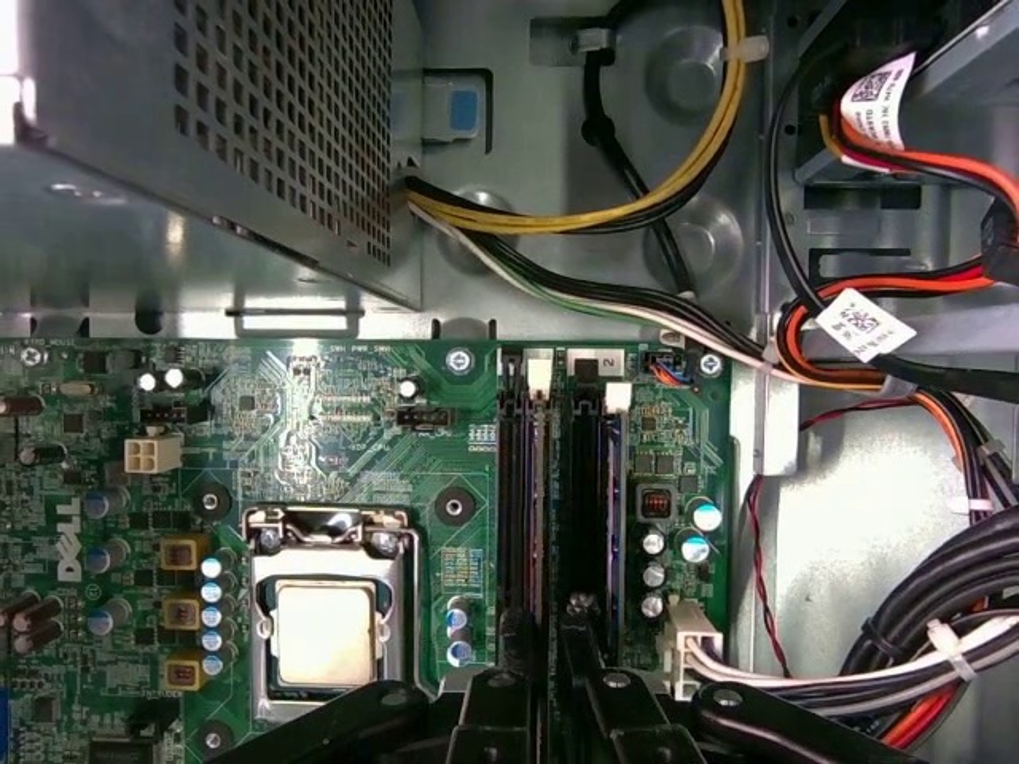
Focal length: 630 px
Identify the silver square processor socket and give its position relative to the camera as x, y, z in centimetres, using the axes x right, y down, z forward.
(-5.4, 6.8, 18.6)
